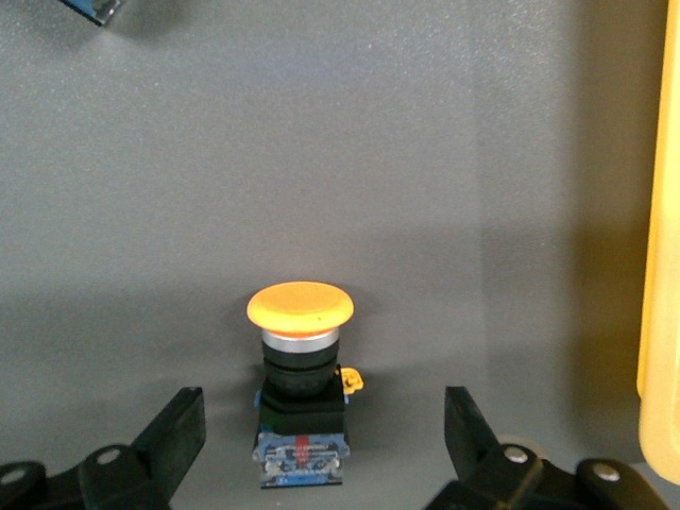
[request] What's the distance to the surface at (482, 378) from the camera position in m? Just the number.
[reply] 0.189
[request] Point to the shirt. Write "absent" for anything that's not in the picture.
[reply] absent
[request] Do you have the yellow button in sight? Reply YES or NO.
[reply] YES
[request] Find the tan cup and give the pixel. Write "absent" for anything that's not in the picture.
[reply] absent
[request] What's the distance to the surface at (71, 459) from the camera position in m? Just the number.
[reply] 0.176
